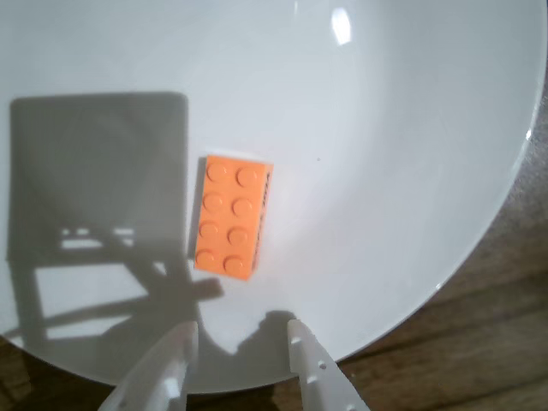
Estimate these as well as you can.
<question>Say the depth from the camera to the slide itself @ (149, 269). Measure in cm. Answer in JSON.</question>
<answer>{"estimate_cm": null}</answer>
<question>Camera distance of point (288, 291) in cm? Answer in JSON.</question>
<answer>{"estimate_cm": 9.5}</answer>
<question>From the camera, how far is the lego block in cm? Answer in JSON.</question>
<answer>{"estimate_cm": 9.3}</answer>
